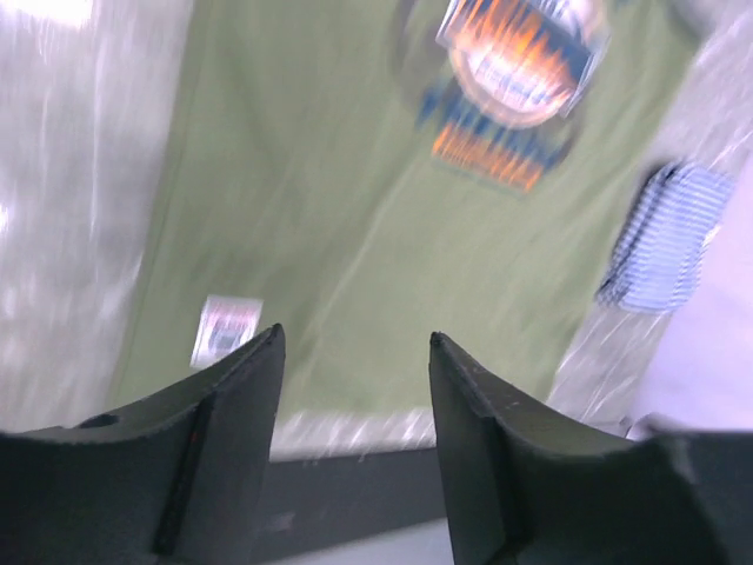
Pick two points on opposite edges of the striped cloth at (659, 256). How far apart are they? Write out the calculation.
Actual size ~ 20.7 cm
Opposite edges: (639, 311), (695, 164)
Size in pixels = sqrt((695 - 639)**2 + (311 - 164)**2) = 157 px
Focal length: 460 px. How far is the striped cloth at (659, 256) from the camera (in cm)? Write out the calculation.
Distance = focal length * actual size / size in pixels = 460 * 20.7 / 157 = 60.6 cm
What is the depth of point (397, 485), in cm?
50.2
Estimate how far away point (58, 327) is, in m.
0.271
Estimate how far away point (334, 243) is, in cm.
35.2
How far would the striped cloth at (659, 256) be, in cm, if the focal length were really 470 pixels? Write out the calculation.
Distance = focal length * actual size / size in pixels = 470 * 20.7 / 157 = 62.0 cm
